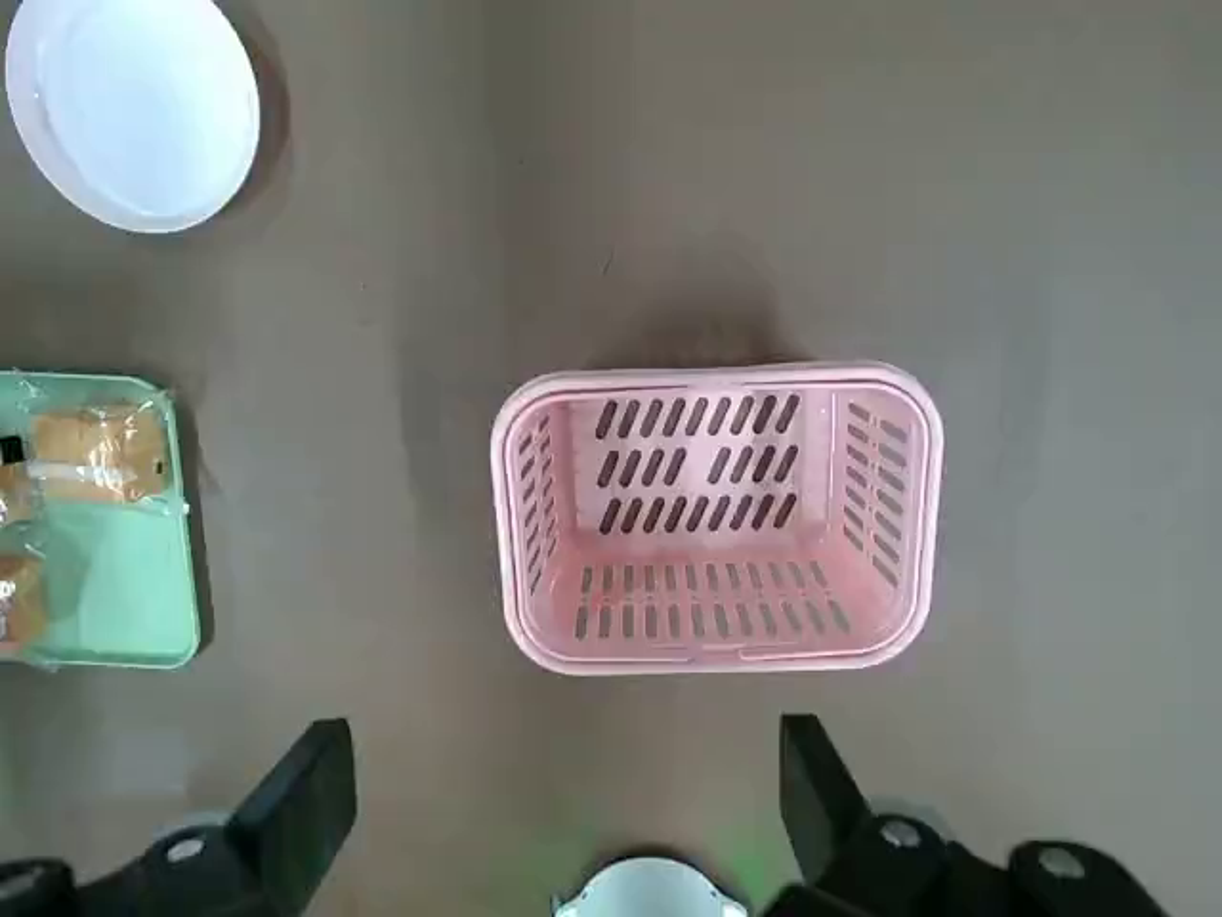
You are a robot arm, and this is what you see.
**Relative to the green tray at (117, 568), is steering to the left a move away from or toward it?**
toward

**Does moving the white plate at (134, 94) to the image centre require increasing its x-coordinate?**
yes

**Suppose the arm on whichever side of the frame is closer handles the white plate at (134, 94). Is that the right-side arm?**
no

